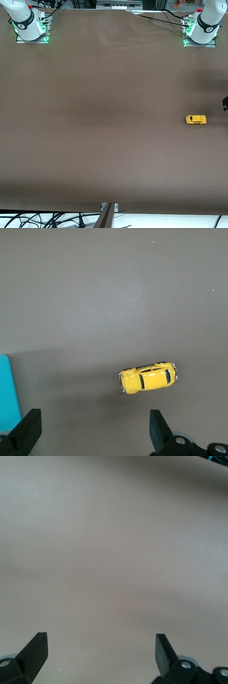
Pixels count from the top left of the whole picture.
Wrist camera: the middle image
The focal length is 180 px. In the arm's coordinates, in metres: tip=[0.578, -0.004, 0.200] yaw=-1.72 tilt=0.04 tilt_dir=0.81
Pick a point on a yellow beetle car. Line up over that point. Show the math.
Yellow beetle car: pixel (149, 377)
Where the gripper would land: (106, 367)
Gap right in the picture ≈ 0.080 m
Gap up in the picture ≈ -0.013 m
Picture right, in the arm's axes = (cos(yaw), sin(yaw)) = (cos(-1.72), sin(-1.72)) = (-0.149, -0.989)
Picture up, in the arm's axes = (-sin(yaw), cos(yaw)) = (0.989, -0.149)
Move = gap right × picture right + gap up × picture up = 0.080 × (-0.149, -0.989) + (-0.013) × (0.989, -0.149) = (-0.025, -0.077) m
New position = tip + move = (0.578, -0.004) + (-0.025, -0.077) = (0.553, -0.081) m
Length of the move = √((-0.025)² + (-0.077)²) = 0.081 m
Lined up before the move (within 0.02 m)? 0.081 ≥ 0.02, so no
